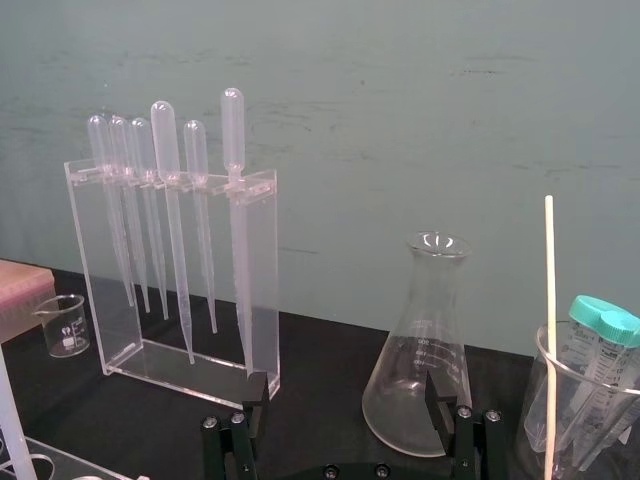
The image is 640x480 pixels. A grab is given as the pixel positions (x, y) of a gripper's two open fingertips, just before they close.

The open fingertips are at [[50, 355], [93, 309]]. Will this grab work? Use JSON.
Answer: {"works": true}

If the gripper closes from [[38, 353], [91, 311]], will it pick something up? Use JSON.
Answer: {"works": true}

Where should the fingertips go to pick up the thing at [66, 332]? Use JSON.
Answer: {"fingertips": [[28, 341], [101, 321]]}

